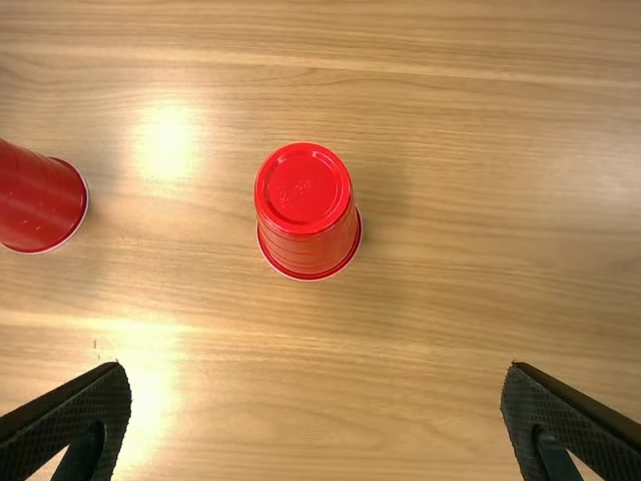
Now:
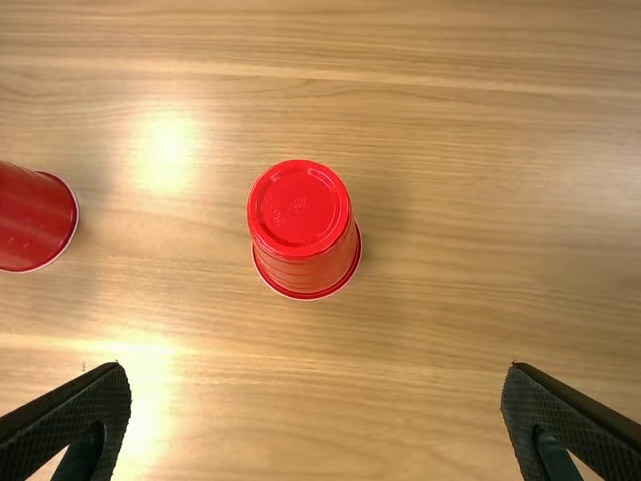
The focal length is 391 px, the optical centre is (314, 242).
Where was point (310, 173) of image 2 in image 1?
[315, 156]
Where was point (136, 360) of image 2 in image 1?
[145, 338]
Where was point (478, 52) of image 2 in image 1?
[477, 42]
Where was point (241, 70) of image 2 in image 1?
[246, 59]
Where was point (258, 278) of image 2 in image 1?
[262, 259]
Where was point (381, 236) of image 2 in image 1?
[381, 220]
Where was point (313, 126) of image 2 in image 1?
[316, 114]
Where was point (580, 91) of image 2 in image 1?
[576, 80]
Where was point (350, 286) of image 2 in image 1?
[351, 267]
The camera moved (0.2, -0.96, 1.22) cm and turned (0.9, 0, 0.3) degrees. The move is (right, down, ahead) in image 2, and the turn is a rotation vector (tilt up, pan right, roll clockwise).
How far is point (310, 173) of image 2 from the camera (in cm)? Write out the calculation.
Same point in image 1: (315, 156)
Lens distortion: small
Corrected for the turn = (315, 156) rotated by (-0.9, 0, -0.3) degrees = (315, 162)
Parallax in y = 162 - 173 = -11 px
Pixels from centre = 162 - 242 = -80 px
Depth = (focal length * move down - pixels from centre * move ahead) / parallax = (391 * (-0.96) - (-80) * 1.22) / (-11) = (-375.36 - (-97.6)) / (-11) = -277.76 / (-11) = 25.3 cm
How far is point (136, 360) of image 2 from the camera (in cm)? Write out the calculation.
Same point in image 1: (145, 338)
Lens distortion: small
Corrected for the turn = (145, 338) rotated by (-0.9, 0, -0.3) degrees = (145, 345)
Parallax in y = 345 - 360 = -15 px
Pixels from centre = 345 - 242 = 103 px
Depth = (focal length * move down - pixels from centre * move ahead) / parallax = (391 * (-0.96) - 103 * 1.22) / (-15) = (-375.36 - 125.66) / (-15) = -501.02 / (-15) = 33.4 cm
